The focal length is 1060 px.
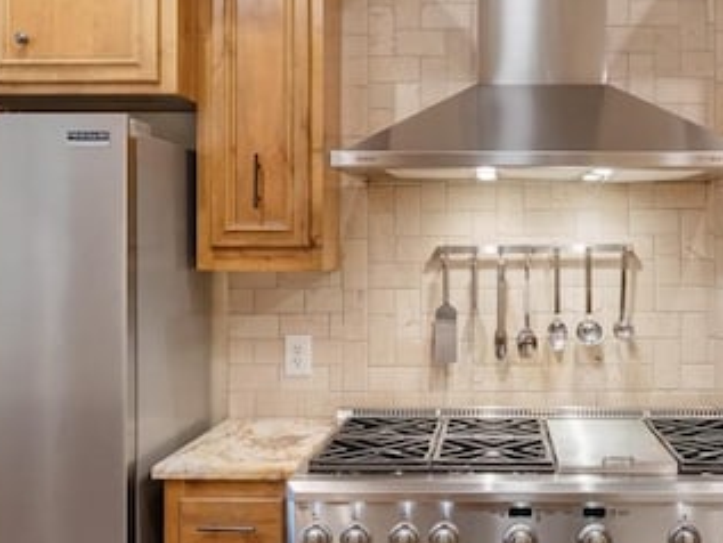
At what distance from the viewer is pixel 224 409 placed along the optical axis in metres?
3.44

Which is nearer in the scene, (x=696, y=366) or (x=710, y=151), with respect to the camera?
(x=710, y=151)

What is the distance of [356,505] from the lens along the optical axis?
2566 mm

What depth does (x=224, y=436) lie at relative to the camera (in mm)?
3095

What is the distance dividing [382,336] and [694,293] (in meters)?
1.00

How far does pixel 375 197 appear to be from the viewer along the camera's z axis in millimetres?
3406

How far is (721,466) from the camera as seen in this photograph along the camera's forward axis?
2.51 meters

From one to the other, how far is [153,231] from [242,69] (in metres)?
0.55

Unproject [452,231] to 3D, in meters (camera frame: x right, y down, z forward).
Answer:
(0.29, -0.13, 3.37)

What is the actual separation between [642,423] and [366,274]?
98 cm

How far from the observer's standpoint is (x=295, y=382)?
3.43 metres

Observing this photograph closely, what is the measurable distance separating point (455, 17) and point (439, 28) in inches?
2.5

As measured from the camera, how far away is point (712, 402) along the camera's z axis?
3260 mm

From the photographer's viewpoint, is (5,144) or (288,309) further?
(288,309)

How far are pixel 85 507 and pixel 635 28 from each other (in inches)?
84.3

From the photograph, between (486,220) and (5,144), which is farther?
(486,220)

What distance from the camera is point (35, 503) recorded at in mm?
2616

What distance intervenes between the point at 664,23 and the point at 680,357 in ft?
3.45

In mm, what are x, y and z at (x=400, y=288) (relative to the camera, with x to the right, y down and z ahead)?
(126, 55, 3392)

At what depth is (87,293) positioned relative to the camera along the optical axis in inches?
103

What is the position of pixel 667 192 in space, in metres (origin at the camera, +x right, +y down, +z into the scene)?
(0.97, -0.25, 3.29)
